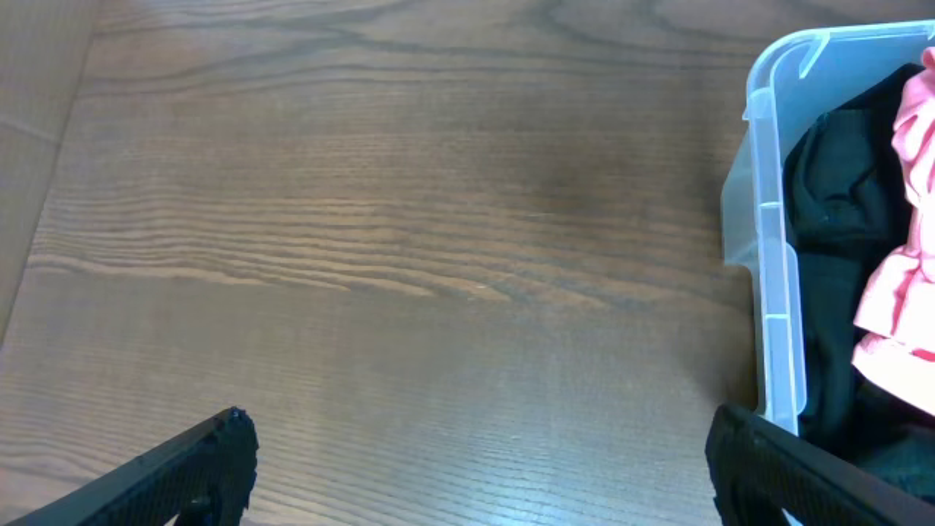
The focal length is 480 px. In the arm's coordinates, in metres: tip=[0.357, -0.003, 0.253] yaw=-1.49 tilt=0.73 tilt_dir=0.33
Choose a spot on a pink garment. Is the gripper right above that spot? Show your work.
Pink garment: at (894, 352)
Where the gripper would land: (545, 397)
Offset right in the image ~ 0.174 m
Offset up in the image ~ 0.026 m
Image right, in the arm's axes = (cos(yaw), sin(yaw)) = (cos(-1.49), sin(-1.49)) = (0.081, -0.997)
Image up, in the arm's axes = (-sin(yaw), cos(yaw)) = (0.997, 0.081)
Move = offset right * image right + offset up * image up = 0.174 * (0.081, -0.997) + 0.026 * (0.997, 0.081) = (0.040, -0.171) m
Target = tip + move = (0.357, -0.003) + (0.040, -0.171) = (0.397, -0.174) m
Length of the move = sqrt(0.040**2 + (-0.171)**2) = 0.176 m
Lined up (within 0.02 m)? 0.176 >= 0.02, so no
